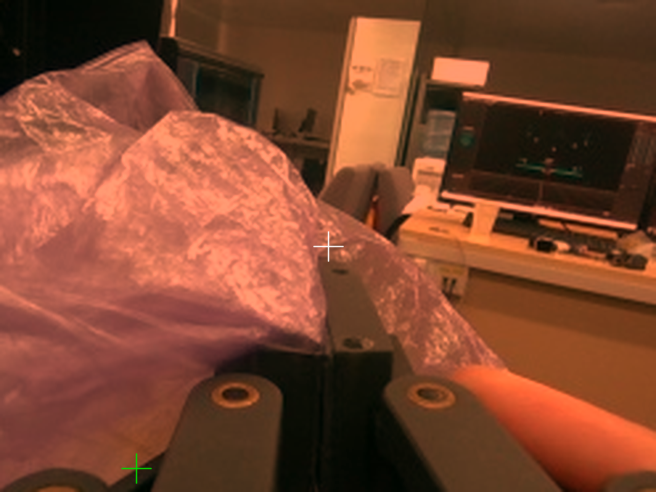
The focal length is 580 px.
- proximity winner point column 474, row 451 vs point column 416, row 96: point column 474, row 451
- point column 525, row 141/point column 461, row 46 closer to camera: point column 525, row 141
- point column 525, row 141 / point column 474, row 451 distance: 1.96 m
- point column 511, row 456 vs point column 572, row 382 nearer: point column 511, row 456
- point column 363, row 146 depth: 4.98 m
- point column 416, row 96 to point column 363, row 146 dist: 0.57 m
